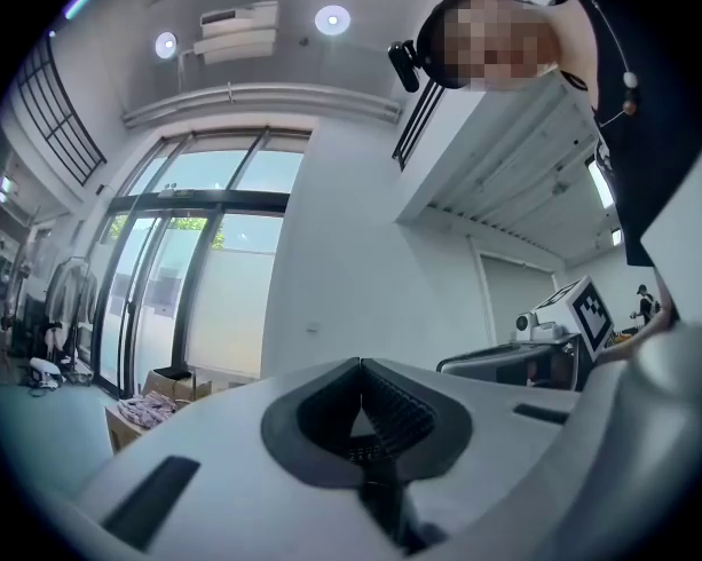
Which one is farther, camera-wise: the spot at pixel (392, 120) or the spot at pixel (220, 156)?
the spot at pixel (392, 120)

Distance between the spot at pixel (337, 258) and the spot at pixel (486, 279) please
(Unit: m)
1.87 meters

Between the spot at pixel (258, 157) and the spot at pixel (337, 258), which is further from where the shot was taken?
the spot at pixel (258, 157)

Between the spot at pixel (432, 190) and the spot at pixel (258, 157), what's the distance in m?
2.60 meters

